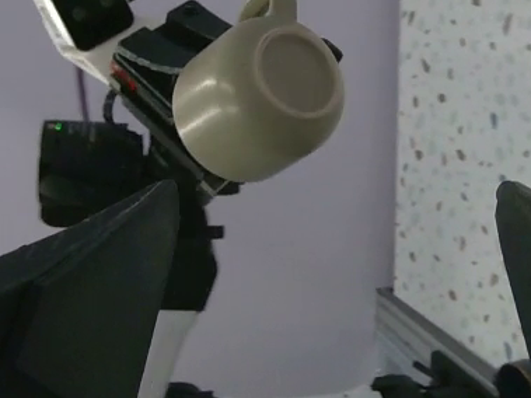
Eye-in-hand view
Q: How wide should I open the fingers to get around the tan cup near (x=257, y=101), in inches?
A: 2.9 in
